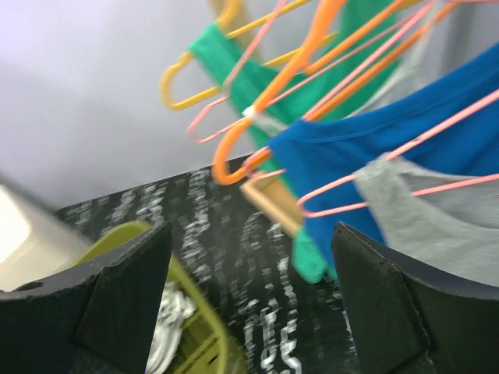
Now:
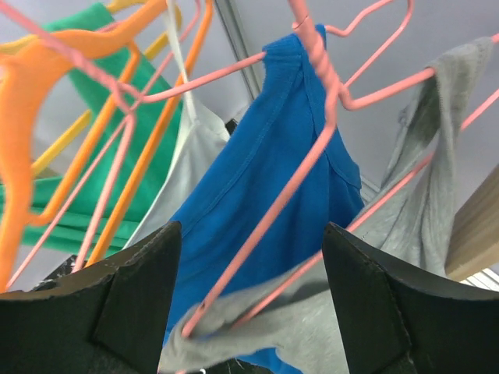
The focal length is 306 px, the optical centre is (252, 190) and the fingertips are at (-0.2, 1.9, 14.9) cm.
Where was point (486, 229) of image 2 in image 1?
out of view
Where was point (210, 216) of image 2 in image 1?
[414, 119]
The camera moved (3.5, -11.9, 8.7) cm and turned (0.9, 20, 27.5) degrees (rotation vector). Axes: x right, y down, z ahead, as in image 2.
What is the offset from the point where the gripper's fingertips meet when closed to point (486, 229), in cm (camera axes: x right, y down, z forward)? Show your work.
In image 1: out of view, so can't triangulate
Depth ≈ 18.1 cm
Right of the camera ≈ 14.1 cm
Down from the camera ≈ 2.3 cm
Offset = (right, down, depth) - fingertips = (14.1, 2.3, 18.1) - (-0.2, 1.9, 14.9) = (14.3, 0.4, 3.2) cm
Between the fingers? no
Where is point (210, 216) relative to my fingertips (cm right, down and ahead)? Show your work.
In image 1: (414, 119)
Lens distortion: small
Without the rotation = (414, 119) rotated by (-0.9, -20, -27.5) degrees = (254, 93)
Shift in y = 93 - 216 = -123 px
Pixels from centre = 93 - 190 = -97 px
Depth = (focal length × move down - pixels from centre × move ahead) / shift = (306 × (-11.9) - (-97) × 8.7) / (-123) = (-3641.4 - (-843.9)) / (-123) = -2797.5 / (-123) = 22.7 cm
Right of the camera = (x - centre x) × depth / focal length = (210 - 252) × 22.7 / 306 = -3.1 cm
Down from the camera = (y - centre y) × depth / focal length = (216 - 190) × 22.7 / 306 = 1.9 cm
Offset = (right, down, depth) - fingertips = (-3.1, 1.9, 22.7) - (-0.2, 1.9, 14.9) = (-2.9, 0.0, 7.8) cm
Between the fingers? no
